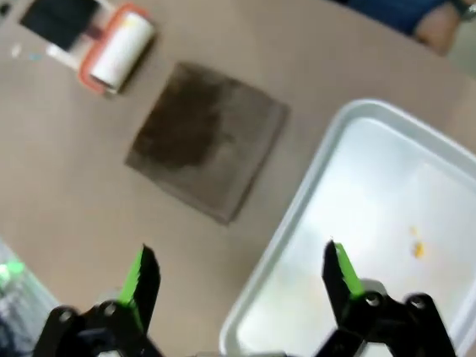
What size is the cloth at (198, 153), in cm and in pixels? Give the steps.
Real span ≈ 16.4 cm
Endpoints: (175, 196), (239, 81)
Span in pixels = sqrt((239 - 175)^2 + (196 - 81)^2) = 132 px
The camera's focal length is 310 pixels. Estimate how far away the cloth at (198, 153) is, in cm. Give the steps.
Distance = focal length * real span / span in pixels = 310 * 16.4 / 132 = 38.5 cm
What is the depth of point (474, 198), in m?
0.299
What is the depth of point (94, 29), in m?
0.365
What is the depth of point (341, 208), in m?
0.336
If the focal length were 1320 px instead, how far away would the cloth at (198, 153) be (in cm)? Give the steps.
Distance = focal length * real span / span in pixels = 1320 * 16.4 / 132 = 164.0 cm
